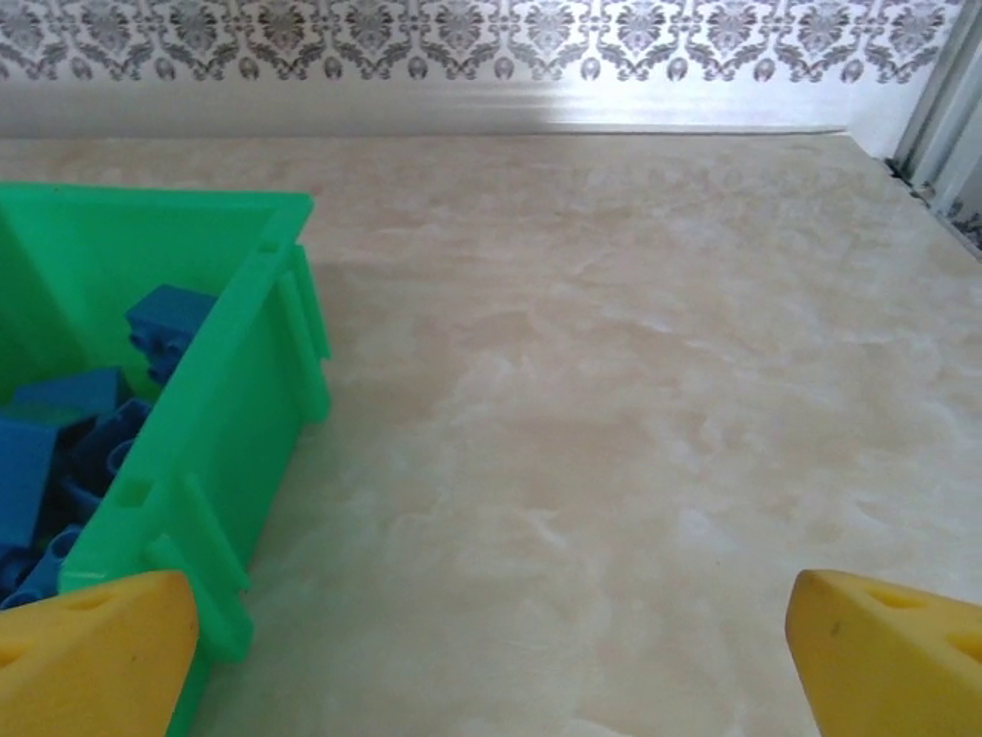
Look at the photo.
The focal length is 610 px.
The off-center distance of the blue legos near (59, 439) from the gripper centerline is 11.9 cm left.
The blue legos near (59, 439) has a depth from the camera of 16.4 cm.
